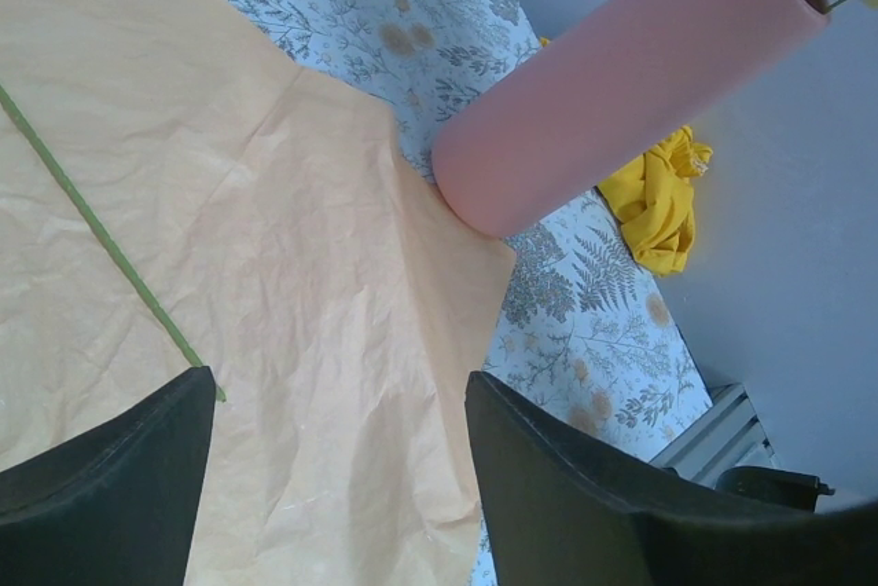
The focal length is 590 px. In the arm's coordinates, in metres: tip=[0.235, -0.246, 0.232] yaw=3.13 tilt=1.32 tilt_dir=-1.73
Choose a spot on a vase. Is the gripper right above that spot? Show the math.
Vase: pixel (690, 30)
Where the gripper would land: (137, 479)
Gap right in the image ≈ 0.239 m
Gap up in the image ≈ 0.258 m
Image right, in the arm's axes = (cos(yaw), sin(yaw)) = (cos(3.13), sin(3.13)) = (-1.000, 0.012)
Image up, in the arm's axes = (-sin(yaw), cos(yaw)) = (-0.012, -1.000)
Move = gap right · image right + gap up · image up = 0.239 · (-1.000, 0.012) + 0.258 · (-0.012, -1.000) = (-0.242, -0.255) m
Target = tip + move = (0.235, -0.246) + (-0.242, -0.255) = (-0.007, -0.501) m
Length of the move = √((-0.242)² + (-0.255)²) = 0.352 m
Lined up (within 0.02 m)? 0.352 ≥ 0.02, so no
